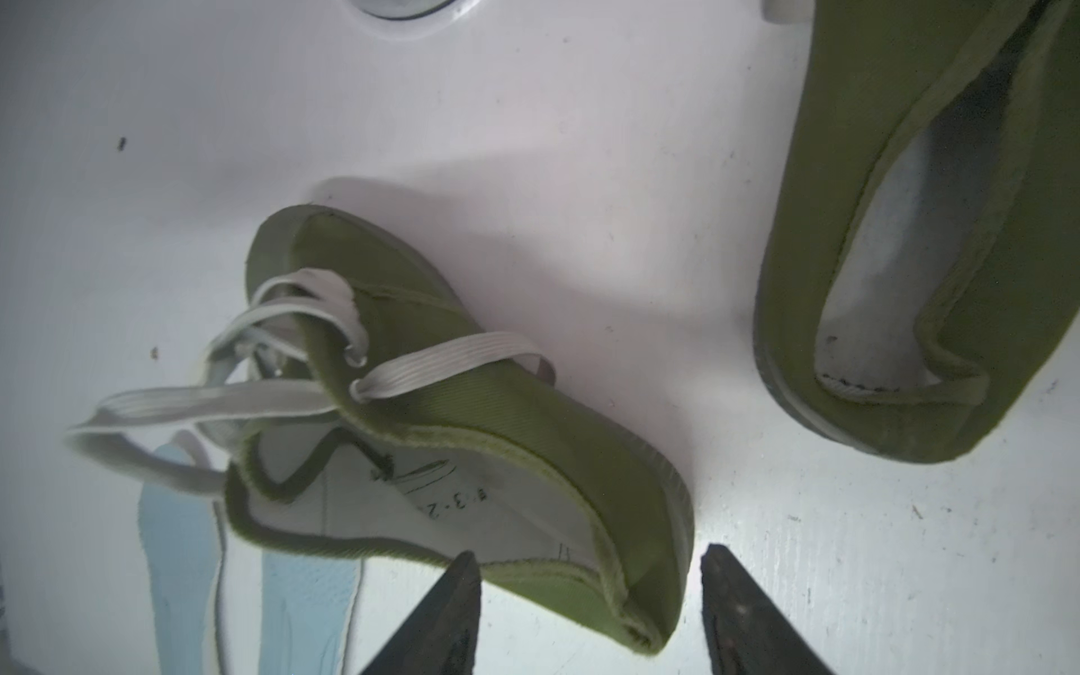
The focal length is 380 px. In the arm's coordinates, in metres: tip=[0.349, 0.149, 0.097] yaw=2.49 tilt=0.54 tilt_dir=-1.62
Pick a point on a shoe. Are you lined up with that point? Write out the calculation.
Shoe: at (898, 57)
Spot straight below the gripper: (626, 461)
Error right in the picture ≈ 0.077 m
Error up in the picture ≈ 0.124 m
Picture right, in the arm's axes = (cos(yaw), sin(yaw)) = (cos(2.49), sin(2.49)) = (-0.795, 0.606)
Picture up, in the arm's axes = (-sin(yaw), cos(yaw)) = (-0.606, -0.795)
Move = error right · picture right + error up · picture up = 0.077 · (-0.795, 0.606) + 0.124 · (-0.606, -0.795) = (-0.136, -0.052) m
Goal = tip + move = (0.349, 0.149) + (-0.136, -0.052) = (0.213, 0.097) m
Length of the move = √((-0.136)² + (-0.052)²) = 0.146 m
Lined up (within 0.02 m)? 0.146 ≥ 0.02, so no
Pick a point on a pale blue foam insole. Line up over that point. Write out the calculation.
Pale blue foam insole: at (178, 526)
Spot straight below the gripper: (626, 461)
Error right in the picture ≈ -0.342 m
Error up in the picture ≈ -0.084 m
Picture right, in the arm's axes = (cos(yaw), sin(yaw)) = (cos(2.49), sin(2.49)) = (-0.795, 0.606)
Picture up, in the arm's axes = (-sin(yaw), cos(yaw)) = (-0.606, -0.795)
Move = error right · picture right + error up · picture up = -0.342 · (-0.795, 0.606) + (-0.084) · (-0.606, -0.795) = (0.323, -0.140) m
Goal = tip + move = (0.349, 0.149) + (0.323, -0.140) = (0.672, 0.009) m
Length of the move = √(0.323² + (-0.140)²) = 0.352 m
Already lined up (within 0.02 m)? 0.352 ≥ 0.02, so no
